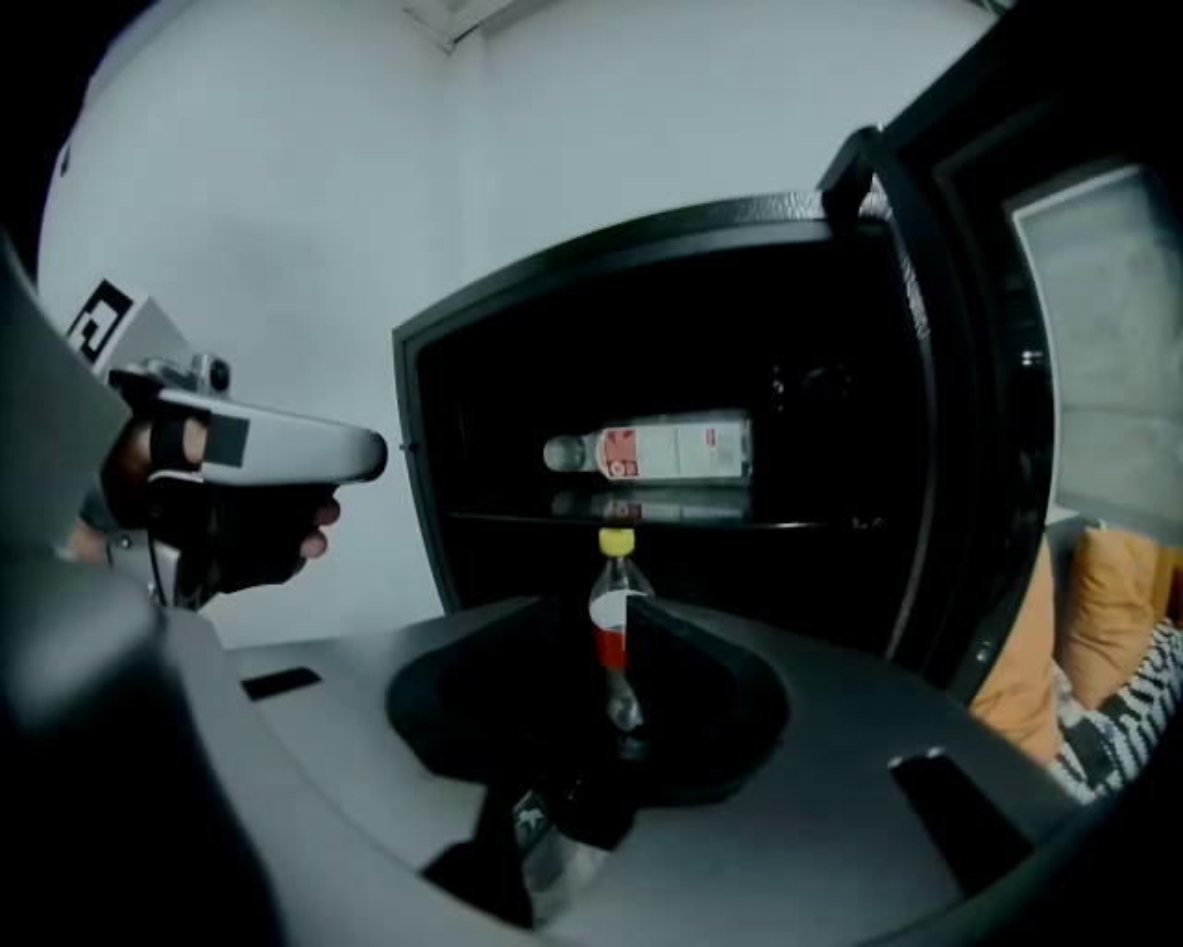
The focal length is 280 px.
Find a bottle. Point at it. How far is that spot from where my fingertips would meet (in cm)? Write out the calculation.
Where the fingertips would meet: pixel (575, 594), depth: about 10.7 cm
Bottle: pixel (668, 448), depth: about 21.1 cm
Forward = object depth - fingertip depth = 21.1 - 10.7 = 10.4 cm
Right of the fingertips: about 6.5 cm
Down from the fingertips: about -6.4 cm
Distance = sqrt(forward^2 + right^2 + down^2) = sqrt(10.4^2 + 6.5^2 + (-6.4)^2) = 13.8 cm
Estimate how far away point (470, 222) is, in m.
0.506
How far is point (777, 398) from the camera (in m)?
0.167
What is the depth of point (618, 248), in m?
0.134
